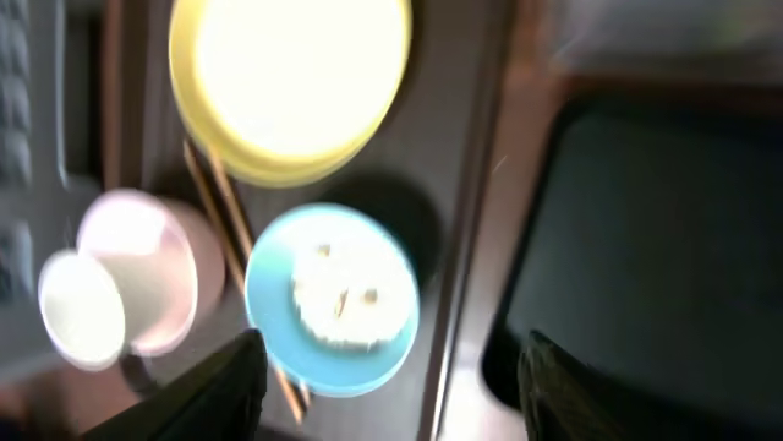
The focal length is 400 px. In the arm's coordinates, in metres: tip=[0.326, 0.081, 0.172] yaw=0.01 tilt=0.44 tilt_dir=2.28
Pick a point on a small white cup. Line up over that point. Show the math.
Small white cup: pixel (78, 305)
Where the gripper would land: (466, 247)
Gap right in the image ≈ -0.240 m
Gap up in the image ≈ -0.040 m
Image right, in the arm's axes = (cos(yaw), sin(yaw)) = (cos(0.01), sin(0.01)) = (1.000, 0.010)
Image up, in the arm's axes = (-sin(yaw), cos(yaw)) = (-0.010, 1.000)
Move = gap right × image right + gap up × image up = -0.240 × (1.000, 0.010) + (-0.040) × (-0.010, 1.000) = (-0.240, -0.042) m
Goal = tip + move = (0.326, 0.081) + (-0.240, -0.042) = (0.086, 0.039) m
Distance to move = √((-0.240)² + (-0.042)²) = 0.244 m
Already lined up (within 0.02 m)? 0.244 ≥ 0.02, so no
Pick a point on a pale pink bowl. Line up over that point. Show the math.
Pale pink bowl: pixel (169, 262)
Where the gripper would land: (466, 247)
Gap right in the image ≈ -0.210 m
Gap up in the image ≈ -0.018 m
Image right, in the arm's axes = (cos(yaw), sin(yaw)) = (cos(0.01), sin(0.01)) = (1.000, 0.010)
Image up, in the arm's axes = (-sin(yaw), cos(yaw)) = (-0.010, 1.000)
Move = gap right × image right + gap up × image up = -0.210 × (1.000, 0.010) + (-0.018) × (-0.010, 1.000) = (-0.210, -0.020) m
Goal = tip + move = (0.326, 0.081) + (-0.210, -0.020) = (0.116, 0.061) m
Distance to move = √((-0.210)² + (-0.020)²) = 0.211 m
Already lined up (within 0.02 m)? 0.211 ≥ 0.02, so no
